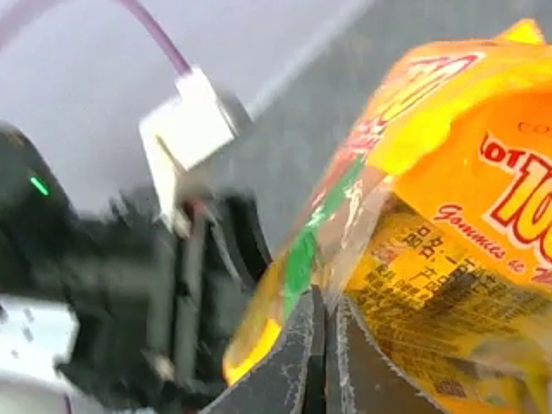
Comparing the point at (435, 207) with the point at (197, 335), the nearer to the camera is the point at (435, 207).
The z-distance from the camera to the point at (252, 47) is 33 inches.
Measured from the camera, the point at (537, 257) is 6 inches away.
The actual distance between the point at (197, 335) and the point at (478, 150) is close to 10 inches.
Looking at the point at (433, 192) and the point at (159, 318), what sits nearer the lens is the point at (433, 192).
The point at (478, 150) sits 6 inches from the camera.
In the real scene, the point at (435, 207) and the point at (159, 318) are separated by 10 inches, point to point.
